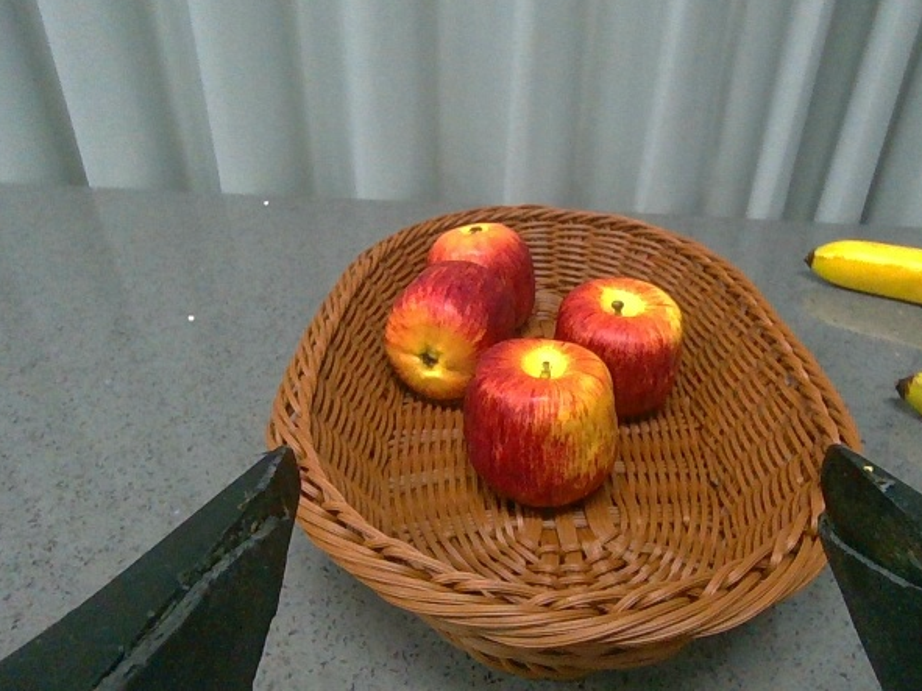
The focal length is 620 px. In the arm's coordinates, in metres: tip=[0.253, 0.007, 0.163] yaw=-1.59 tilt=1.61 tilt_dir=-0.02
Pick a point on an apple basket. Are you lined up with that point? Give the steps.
Apple basket: pixel (698, 535)
Spot straight below the gripper: below the picture
Gap right in the picture: about 0.084 m
Gap up in the picture: about 0.113 m
Picture right, in the arm's axes = (cos(yaw), sin(yaw)) = (cos(-1.59), sin(-1.59)) = (-0.019, -1.000)
Picture up, in the arm's axes = (-sin(yaw), cos(yaw)) = (1.000, -0.019)
Move = gap right * picture right + gap up * picture up = 0.084 * (-0.019, -1.000) + 0.113 * (1.000, -0.019) = (0.111, -0.086) m
New position = tip + move = (0.253, 0.007) + (0.111, -0.086) = (0.364, -0.079) m
Length of the move = sqrt(0.111^2 + (-0.086)^2) = 0.140 m
Lined up (within 0.02 m)? 0.140 >= 0.02, so no
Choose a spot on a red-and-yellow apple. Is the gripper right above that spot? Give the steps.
Red-and-yellow apple: pixel (451, 312)
Spot straight below the gripper: below the picture
Gap right in the picture: about -0.027 m
Gap up in the picture: about 0.197 m
Picture right, in the arm's axes = (cos(yaw), sin(yaw)) = (cos(-1.59), sin(-1.59)) = (-0.019, -1.000)
Picture up, in the arm's axes = (-sin(yaw), cos(yaw)) = (1.000, -0.019)
Move = gap right * picture right + gap up * picture up = -0.027 * (-0.019, -1.000) + 0.197 * (1.000, -0.019) = (0.198, 0.023) m
New position = tip + move = (0.253, 0.007) + (0.198, 0.023) = (0.451, 0.030) m
Length of the move = sqrt(0.198^2 + 0.023^2) = 0.199 m
Lined up (within 0.02 m)? 0.199 >= 0.02, so no
